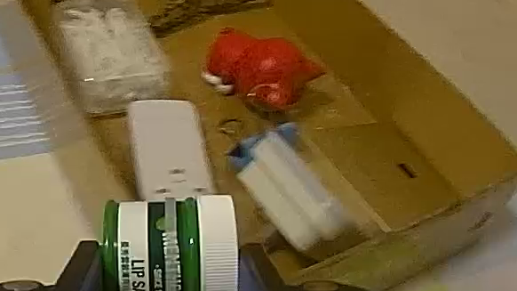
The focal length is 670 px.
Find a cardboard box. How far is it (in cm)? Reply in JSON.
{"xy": [424, 82], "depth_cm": 38.6}
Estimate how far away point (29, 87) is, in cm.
39.4
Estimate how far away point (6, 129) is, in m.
0.38
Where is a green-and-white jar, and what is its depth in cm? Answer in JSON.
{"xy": [171, 255], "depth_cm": 13.7}
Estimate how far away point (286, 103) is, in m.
0.39
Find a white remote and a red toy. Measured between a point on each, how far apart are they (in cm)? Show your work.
White remote: pixel (171, 149), depth ≈ 35.7 cm
Red toy: pixel (264, 68), depth ≈ 39.8 cm
Gap in the image plane ≈ 7.2 cm
Depth gap = 39.8 - 35.7 = 4.1 cm
Straight-line distance = √(gap in the image plane² + depth gap²) = √(7.2² + 4.1²) = 8.3 cm
